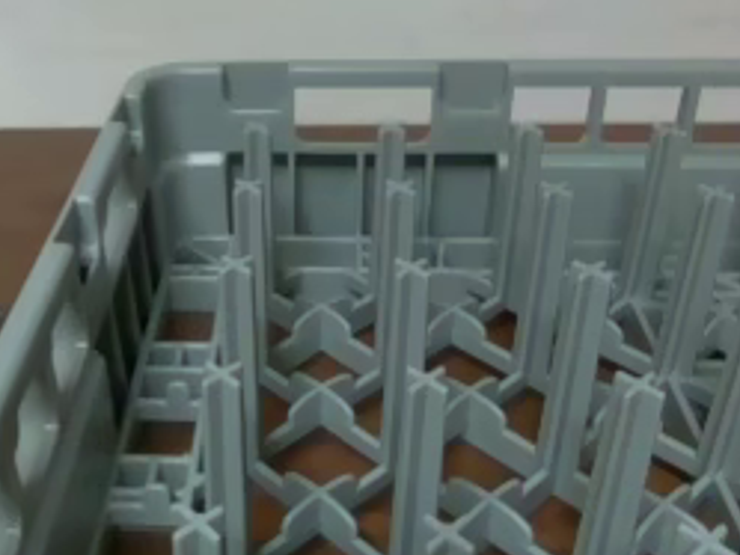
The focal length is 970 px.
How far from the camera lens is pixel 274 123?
0.426 metres

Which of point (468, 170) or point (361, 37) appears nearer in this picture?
point (468, 170)

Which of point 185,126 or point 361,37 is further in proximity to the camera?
point 361,37

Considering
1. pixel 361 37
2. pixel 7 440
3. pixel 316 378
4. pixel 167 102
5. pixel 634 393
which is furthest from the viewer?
pixel 361 37

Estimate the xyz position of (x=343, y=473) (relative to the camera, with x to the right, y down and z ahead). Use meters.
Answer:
(-0.010, 0.067, 0.335)

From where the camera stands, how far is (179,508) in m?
0.304

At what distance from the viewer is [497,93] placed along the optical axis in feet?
1.323

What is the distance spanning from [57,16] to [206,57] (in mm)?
93

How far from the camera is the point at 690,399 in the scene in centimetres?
37.6

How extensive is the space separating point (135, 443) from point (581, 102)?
31.3 cm

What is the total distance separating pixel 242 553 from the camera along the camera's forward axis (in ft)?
0.909

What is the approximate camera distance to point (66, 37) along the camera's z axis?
1.857ft

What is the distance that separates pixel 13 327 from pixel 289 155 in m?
0.204

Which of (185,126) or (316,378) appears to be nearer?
(316,378)

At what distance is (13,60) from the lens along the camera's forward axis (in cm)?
57.2

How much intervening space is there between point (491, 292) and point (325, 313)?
8.0 cm

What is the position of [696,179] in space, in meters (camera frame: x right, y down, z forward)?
(0.130, -0.040, 0.414)

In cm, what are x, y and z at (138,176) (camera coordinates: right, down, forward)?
(-9.6, -4.2, 38.7)

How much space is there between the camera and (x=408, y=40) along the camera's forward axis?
57.7 centimetres

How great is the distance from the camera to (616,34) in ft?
1.904

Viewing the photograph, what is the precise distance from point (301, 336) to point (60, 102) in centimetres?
29.3

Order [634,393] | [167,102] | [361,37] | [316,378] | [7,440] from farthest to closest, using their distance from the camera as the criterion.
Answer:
[361,37], [167,102], [316,378], [634,393], [7,440]

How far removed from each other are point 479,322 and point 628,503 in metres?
0.145
